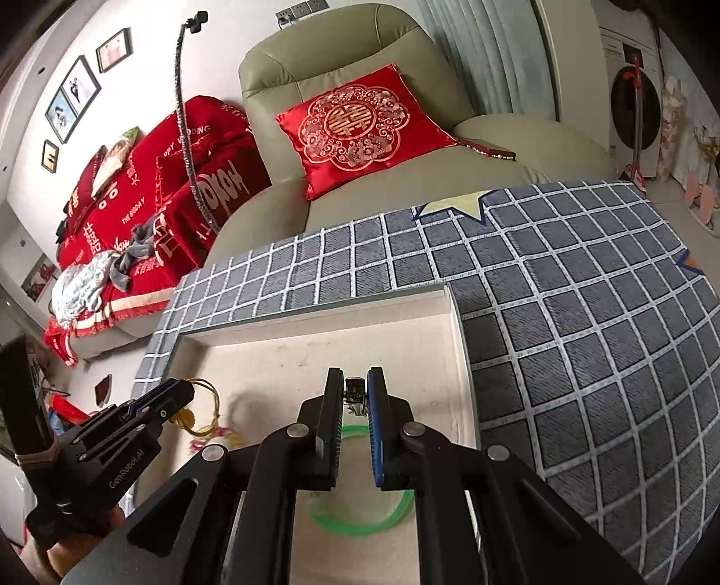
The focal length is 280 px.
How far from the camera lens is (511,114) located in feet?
1.81

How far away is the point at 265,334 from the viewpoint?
253 millimetres

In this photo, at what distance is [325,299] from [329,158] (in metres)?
0.53

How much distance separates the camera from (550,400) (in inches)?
5.52

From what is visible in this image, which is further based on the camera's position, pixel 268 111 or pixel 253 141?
pixel 253 141

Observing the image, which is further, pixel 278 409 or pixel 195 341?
pixel 195 341

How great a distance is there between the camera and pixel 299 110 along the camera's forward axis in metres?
0.68

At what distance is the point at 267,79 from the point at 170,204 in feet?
1.86

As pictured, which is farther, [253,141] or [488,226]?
[253,141]

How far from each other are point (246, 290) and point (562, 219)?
0.38m

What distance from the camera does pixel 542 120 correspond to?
46.4 cm

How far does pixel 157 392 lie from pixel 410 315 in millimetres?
209

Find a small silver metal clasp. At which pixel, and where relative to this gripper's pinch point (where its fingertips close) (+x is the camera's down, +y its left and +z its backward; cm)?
(356, 389), offset (0.2, -0.1, 0.4)

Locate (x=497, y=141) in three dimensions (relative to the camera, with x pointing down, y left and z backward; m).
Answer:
(-0.394, -0.344, -0.507)

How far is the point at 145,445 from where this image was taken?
0.364ft

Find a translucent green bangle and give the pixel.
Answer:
(360, 522)

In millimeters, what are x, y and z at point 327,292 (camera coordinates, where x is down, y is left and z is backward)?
(-15, 25, -276)

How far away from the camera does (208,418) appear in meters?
0.23

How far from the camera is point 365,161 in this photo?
0.62m
